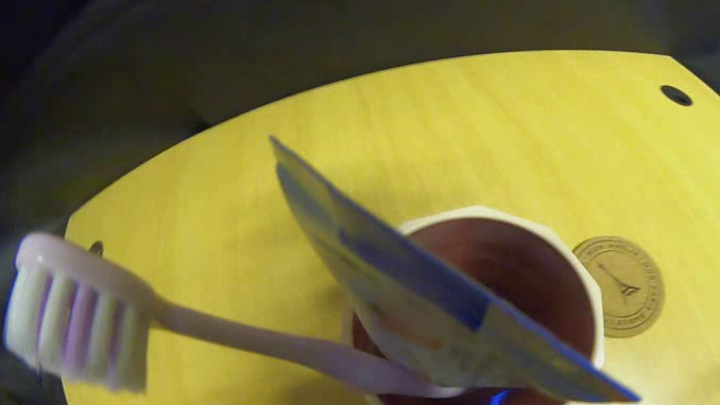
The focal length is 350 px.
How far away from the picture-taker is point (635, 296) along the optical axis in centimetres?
18.6

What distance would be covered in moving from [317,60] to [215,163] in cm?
17.2

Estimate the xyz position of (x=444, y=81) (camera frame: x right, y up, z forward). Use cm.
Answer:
(9.1, 17.4, 39.1)

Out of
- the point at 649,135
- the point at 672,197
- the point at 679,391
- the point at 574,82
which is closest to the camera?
the point at 679,391

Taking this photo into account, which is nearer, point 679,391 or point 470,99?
point 679,391

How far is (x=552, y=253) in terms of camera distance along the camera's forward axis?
92mm

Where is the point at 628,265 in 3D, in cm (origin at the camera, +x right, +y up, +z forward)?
(21.1, -5.0, 20.3)

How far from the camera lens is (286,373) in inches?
8.81

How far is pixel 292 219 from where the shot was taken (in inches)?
12.07

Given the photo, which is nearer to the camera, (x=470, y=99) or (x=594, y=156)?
(x=594, y=156)

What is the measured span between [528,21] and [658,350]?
0.426 m

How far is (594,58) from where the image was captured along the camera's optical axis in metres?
0.392

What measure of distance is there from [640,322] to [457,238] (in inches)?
7.90

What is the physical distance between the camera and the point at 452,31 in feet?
1.118

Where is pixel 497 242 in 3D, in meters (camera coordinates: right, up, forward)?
(0.046, -0.015, 0.106)

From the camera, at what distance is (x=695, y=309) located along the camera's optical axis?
0.160 metres

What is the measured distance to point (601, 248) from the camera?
0.719ft

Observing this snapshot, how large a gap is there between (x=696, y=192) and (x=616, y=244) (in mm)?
142

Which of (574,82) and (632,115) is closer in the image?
(632,115)

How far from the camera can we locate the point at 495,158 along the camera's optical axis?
30.0cm

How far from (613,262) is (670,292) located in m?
0.062

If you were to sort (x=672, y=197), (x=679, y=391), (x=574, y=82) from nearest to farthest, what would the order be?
(x=679, y=391)
(x=672, y=197)
(x=574, y=82)

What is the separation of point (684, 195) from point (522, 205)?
0.603 feet
